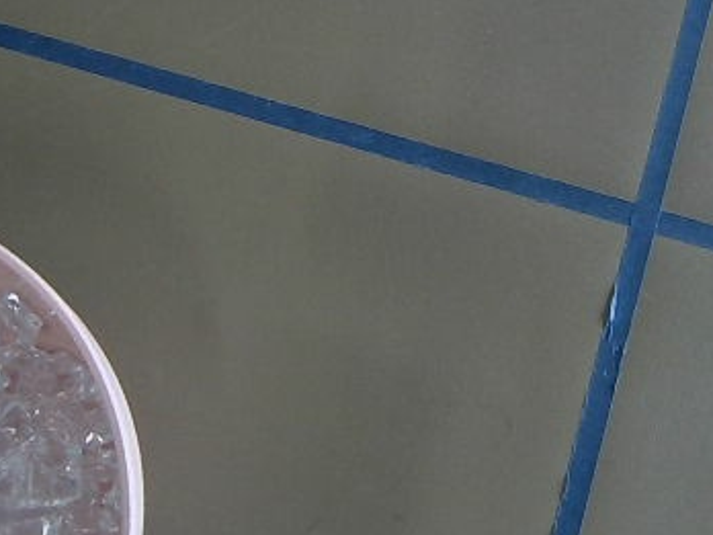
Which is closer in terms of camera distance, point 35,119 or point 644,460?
point 644,460

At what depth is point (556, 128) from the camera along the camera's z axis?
0.384m

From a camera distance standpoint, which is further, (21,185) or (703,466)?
(21,185)

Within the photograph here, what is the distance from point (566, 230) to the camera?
379mm

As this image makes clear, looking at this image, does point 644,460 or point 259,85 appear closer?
point 644,460

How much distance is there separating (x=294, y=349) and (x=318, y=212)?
5.6 cm

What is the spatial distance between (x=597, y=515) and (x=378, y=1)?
22.5cm

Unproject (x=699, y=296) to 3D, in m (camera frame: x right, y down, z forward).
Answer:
(0.137, 0.012, 0.373)

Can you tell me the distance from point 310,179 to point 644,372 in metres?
0.154

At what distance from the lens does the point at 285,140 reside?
1.284 feet

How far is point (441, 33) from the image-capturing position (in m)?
0.392

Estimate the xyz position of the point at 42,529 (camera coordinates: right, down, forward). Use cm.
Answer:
(-10.6, 8.8, 33.9)

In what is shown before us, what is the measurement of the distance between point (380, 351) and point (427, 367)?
20mm

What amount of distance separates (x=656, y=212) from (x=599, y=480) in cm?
10.8

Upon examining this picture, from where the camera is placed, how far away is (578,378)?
373 mm

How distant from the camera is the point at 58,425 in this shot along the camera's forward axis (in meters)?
0.344

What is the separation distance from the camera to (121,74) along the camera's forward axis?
399 millimetres

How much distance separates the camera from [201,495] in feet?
1.241

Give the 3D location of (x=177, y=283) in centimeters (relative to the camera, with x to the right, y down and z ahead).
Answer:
(-7.1, 0.6, 38.8)

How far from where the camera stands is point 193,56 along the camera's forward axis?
0.398 meters

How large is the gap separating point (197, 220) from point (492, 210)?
120mm
